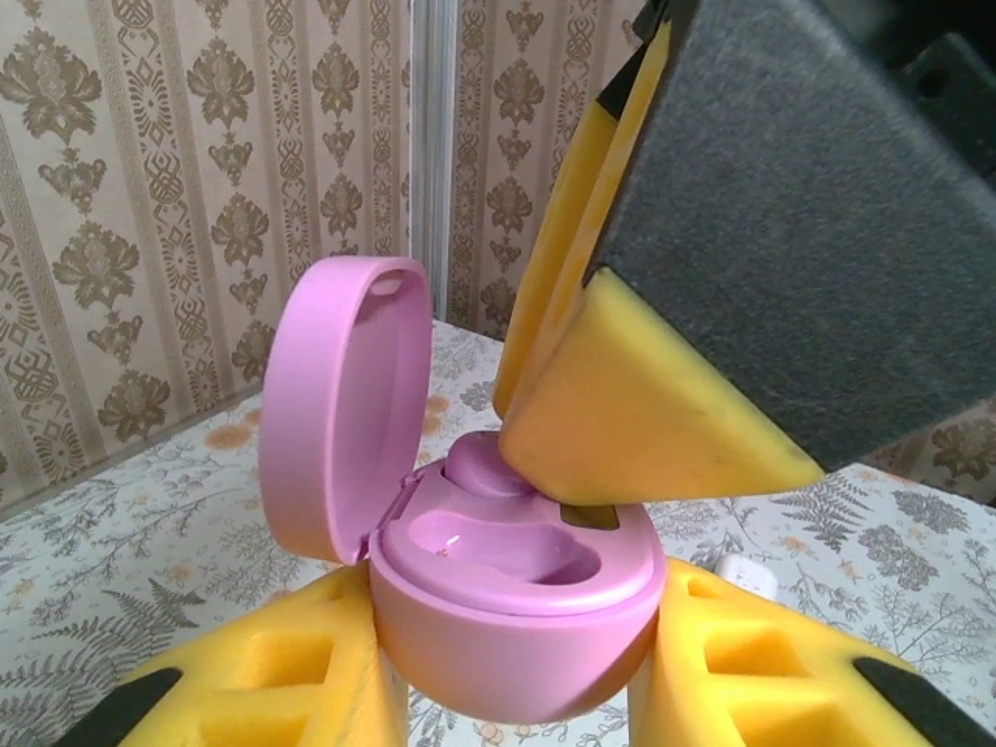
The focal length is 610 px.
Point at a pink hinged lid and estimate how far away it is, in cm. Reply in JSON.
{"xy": [371, 382], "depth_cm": 10.0}
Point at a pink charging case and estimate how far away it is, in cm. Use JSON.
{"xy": [517, 610], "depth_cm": 6.4}
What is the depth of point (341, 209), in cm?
71.7
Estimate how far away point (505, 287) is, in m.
0.839
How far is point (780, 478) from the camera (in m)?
0.068
